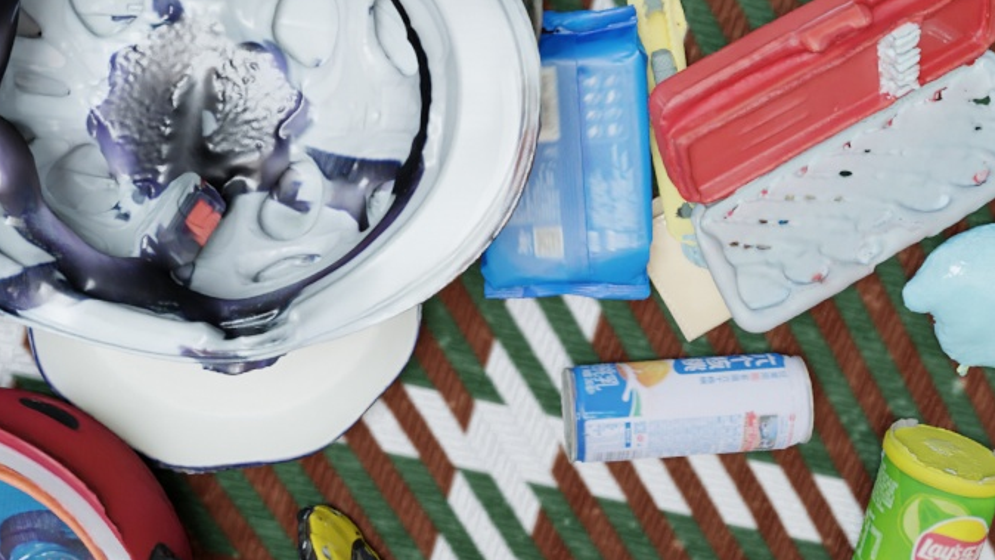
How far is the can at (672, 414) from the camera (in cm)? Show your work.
Opposite edges: (562, 415), (813, 398)
Real size ≈ 14.0 cm
Size in the image = √((813 − 562)² + (415 − 398)²) = 252 px
Focal length ≈ 1350 px
Distance from the camera = focal length × real size ÷ size in the image = 1350 × 14.0 ÷ 252 = 75.0 cm
